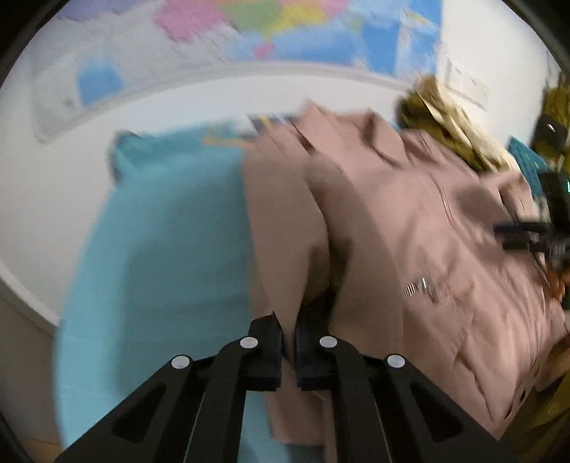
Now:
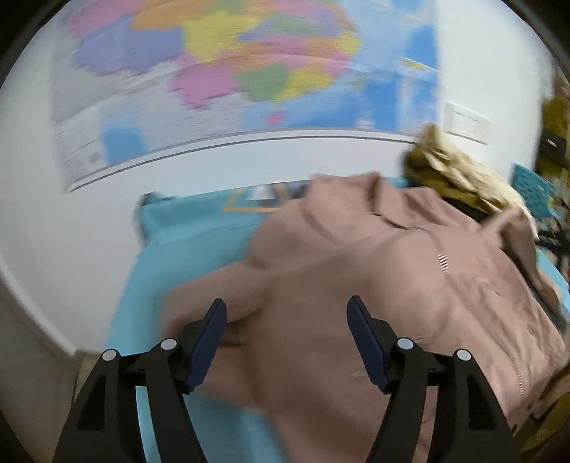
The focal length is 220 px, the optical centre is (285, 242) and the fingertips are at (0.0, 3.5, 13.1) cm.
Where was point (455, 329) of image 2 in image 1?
[465, 272]
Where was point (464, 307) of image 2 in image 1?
[471, 252]
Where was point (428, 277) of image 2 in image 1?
[432, 215]
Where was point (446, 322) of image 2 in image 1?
[455, 263]
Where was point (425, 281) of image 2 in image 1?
[429, 217]
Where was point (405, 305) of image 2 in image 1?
[409, 238]
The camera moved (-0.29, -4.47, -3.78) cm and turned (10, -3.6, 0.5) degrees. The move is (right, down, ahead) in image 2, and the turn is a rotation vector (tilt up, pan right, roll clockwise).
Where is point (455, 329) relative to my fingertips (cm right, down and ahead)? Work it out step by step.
Match in image 1: (465, 272)
Lens distortion: too large to triangulate
Estimated depth ~ 19.2 cm
Right of the camera ~ 20.7 cm
Down from the camera ~ 10.5 cm
Offset = (right, down, depth) - fingertips = (20.7, 10.5, 19.2) - (0.0, 3.5, 13.1) = (20.7, 7.0, 6.1) cm
Between the fingers? no
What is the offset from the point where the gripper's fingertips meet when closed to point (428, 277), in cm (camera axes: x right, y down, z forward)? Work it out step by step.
Match in image 1: (432, 215)
Lens distortion: too large to triangulate
Estimated depth ~ 25.4 cm
Right of the camera ~ 19.8 cm
Down from the camera ~ 4.9 cm
Offset = (right, down, depth) - fingertips = (19.8, 4.9, 25.4) - (0.0, 3.5, 13.1) = (19.8, 1.4, 12.3) cm
Between the fingers? no
